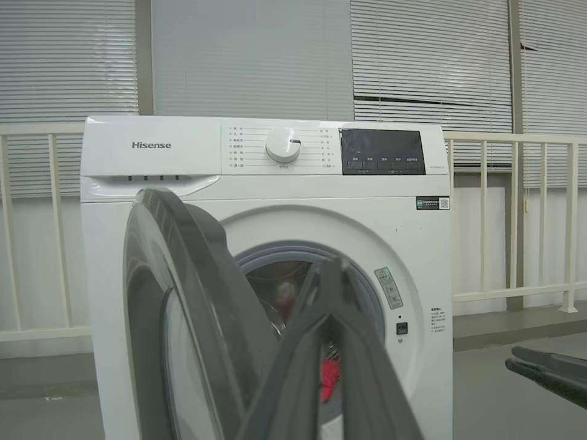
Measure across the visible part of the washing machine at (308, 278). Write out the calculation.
Actual span ≈ 55.3 cm
Opposite edges: (87, 278), (450, 278)
Span in pixels = 450 - 87 = 363 px
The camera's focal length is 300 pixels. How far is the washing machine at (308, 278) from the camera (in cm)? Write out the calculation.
Depth = focal length * actual span / span in pixels = 300 * 55.3 / 363 = 45.7 cm
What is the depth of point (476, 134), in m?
1.11
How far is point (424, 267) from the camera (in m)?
0.51
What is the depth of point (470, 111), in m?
1.21
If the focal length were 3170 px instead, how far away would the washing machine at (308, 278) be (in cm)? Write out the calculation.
Depth = focal length * actual span / span in pixels = 3170 * 55.3 / 363 = 482.9 cm
